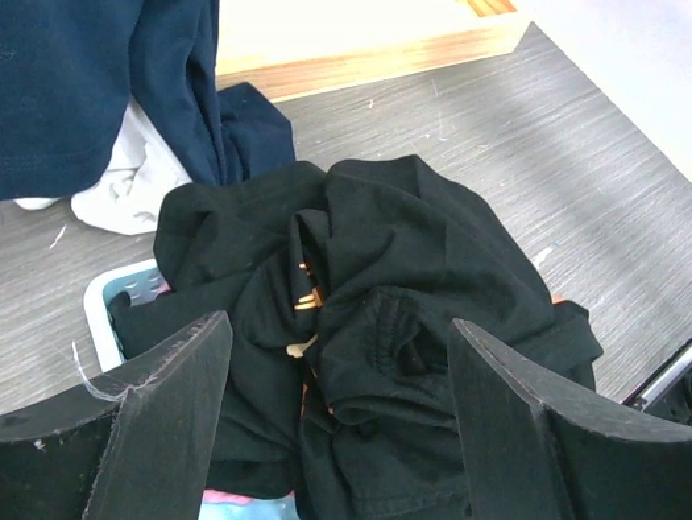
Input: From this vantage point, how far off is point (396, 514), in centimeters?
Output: 26.0
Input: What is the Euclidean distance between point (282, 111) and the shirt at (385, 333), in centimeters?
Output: 35.3
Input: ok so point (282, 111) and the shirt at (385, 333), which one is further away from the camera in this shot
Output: point (282, 111)
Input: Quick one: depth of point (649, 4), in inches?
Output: 26.1
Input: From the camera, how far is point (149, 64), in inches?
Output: 12.3
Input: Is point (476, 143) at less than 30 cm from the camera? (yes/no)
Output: No
